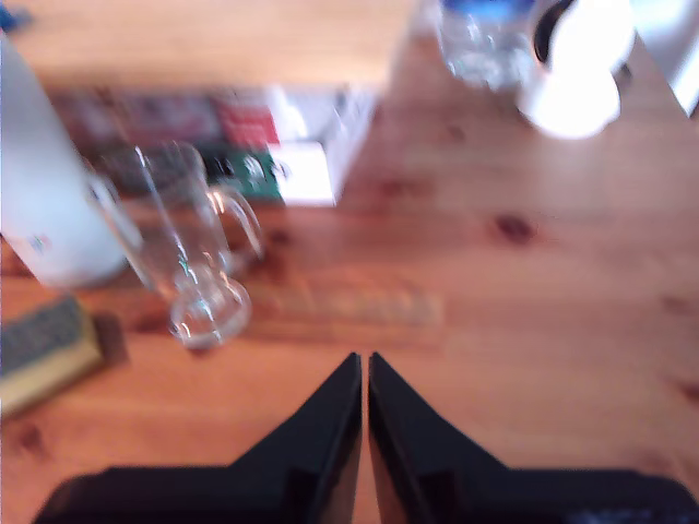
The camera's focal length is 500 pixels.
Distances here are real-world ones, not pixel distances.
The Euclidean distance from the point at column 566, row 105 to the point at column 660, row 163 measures 3.6 inches.
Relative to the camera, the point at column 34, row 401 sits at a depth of 12.0 inches.
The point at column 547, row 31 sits 16.5 inches from the camera.
